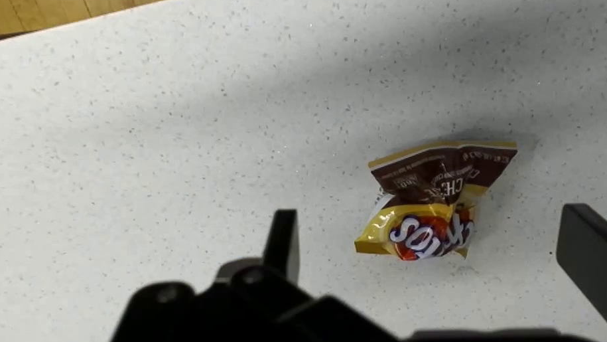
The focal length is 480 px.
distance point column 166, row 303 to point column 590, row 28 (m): 0.375
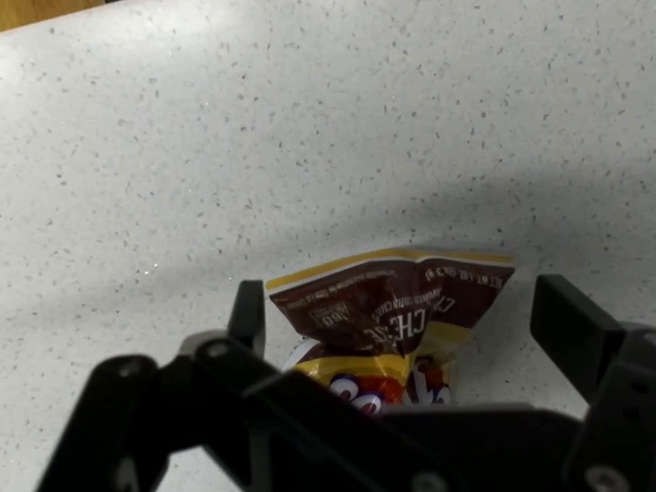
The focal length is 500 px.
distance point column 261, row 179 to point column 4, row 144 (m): 0.136
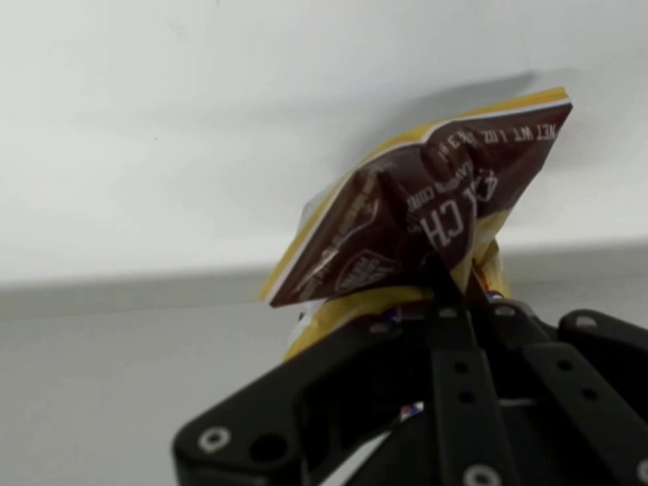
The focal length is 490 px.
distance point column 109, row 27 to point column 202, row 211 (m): 0.121
